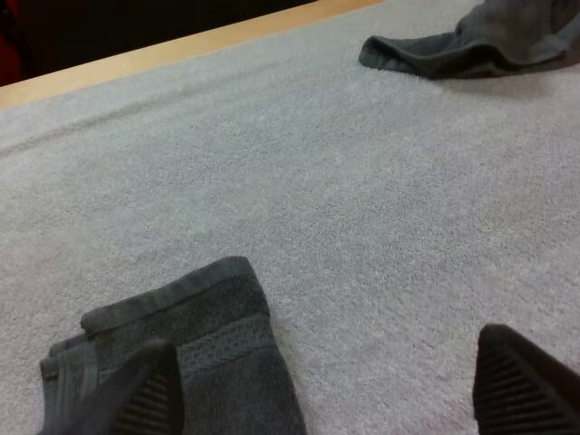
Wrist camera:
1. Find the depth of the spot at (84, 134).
46.8cm
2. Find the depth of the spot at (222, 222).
38.9cm
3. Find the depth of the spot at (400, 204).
39.0cm
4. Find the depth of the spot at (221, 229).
38.4cm
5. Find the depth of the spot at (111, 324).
33.1cm
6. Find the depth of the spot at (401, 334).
32.4cm
